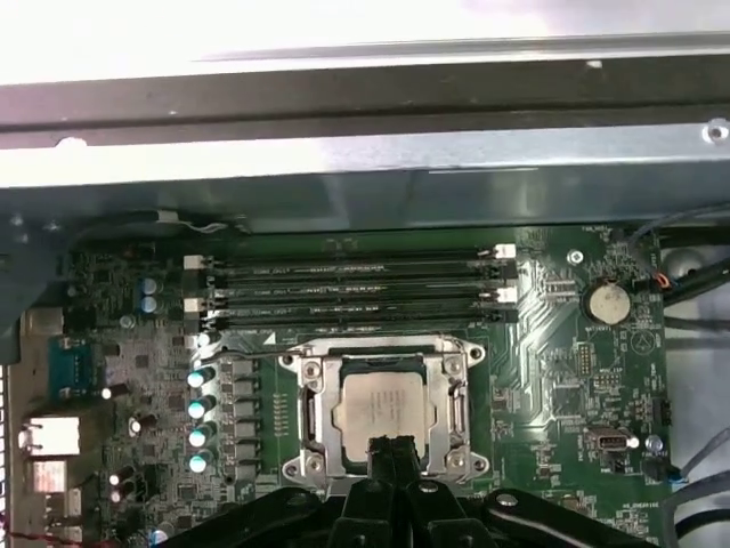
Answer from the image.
what's the real distance the spot at (x=643, y=417) to the spot at (x=507, y=225)
Answer in cm. Just the number.
11.9

Roughly how far is the spot at (x=165, y=172) from the spot at (x=491, y=450) in the actual scene in cm? Just the number.
20.4

distance camera the spot at (x=543, y=215)
Answer in cm. Just the number.
19.9

How far does the spot at (x=102, y=211) lie from the point of view of this shot in cm? Just the number.
16.7

Camera distance of the spot at (x=507, y=225) in cm? Just the number.
22.3

what depth is the spot at (x=721, y=297) at
Answer in cm. Just the number.
24.3

Checking: how far is the spot at (x=165, y=172) from my camera right now in cm? Just the number.
8.0

